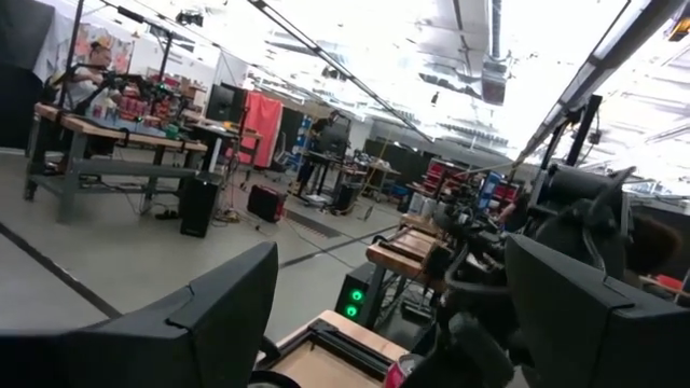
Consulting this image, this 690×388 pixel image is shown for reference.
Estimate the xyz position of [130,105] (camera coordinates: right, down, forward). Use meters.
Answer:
(-2.107, -0.894, 3.372)

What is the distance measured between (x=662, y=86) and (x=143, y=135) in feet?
17.102

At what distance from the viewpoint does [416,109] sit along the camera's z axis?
5.491m

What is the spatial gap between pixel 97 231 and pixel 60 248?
0.441 metres

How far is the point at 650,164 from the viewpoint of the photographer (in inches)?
178.52

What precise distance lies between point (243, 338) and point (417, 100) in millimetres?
5711

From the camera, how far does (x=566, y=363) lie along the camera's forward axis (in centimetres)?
7.7

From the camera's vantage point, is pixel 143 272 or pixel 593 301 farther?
pixel 143 272

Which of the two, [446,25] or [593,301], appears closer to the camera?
[593,301]

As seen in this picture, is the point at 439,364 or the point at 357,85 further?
the point at 357,85

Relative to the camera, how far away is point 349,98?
5.646m

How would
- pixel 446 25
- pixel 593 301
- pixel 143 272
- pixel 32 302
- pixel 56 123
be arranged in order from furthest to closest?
pixel 446 25 → pixel 56 123 → pixel 143 272 → pixel 32 302 → pixel 593 301

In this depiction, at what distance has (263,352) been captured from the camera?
0.706m

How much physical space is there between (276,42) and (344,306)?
4.615m

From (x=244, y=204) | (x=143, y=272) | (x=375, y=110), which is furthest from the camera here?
(x=375, y=110)

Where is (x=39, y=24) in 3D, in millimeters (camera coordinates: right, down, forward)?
(-3341, -1873, 3756)

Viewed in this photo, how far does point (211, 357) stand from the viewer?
68 millimetres

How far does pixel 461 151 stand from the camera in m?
5.487

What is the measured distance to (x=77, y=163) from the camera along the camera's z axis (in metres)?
2.918

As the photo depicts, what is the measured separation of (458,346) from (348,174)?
5549 mm

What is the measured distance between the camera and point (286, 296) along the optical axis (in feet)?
9.141

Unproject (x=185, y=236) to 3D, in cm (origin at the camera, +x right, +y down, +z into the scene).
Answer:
(-155.9, 38.5, 336.5)

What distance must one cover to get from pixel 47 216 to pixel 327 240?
9.188 feet
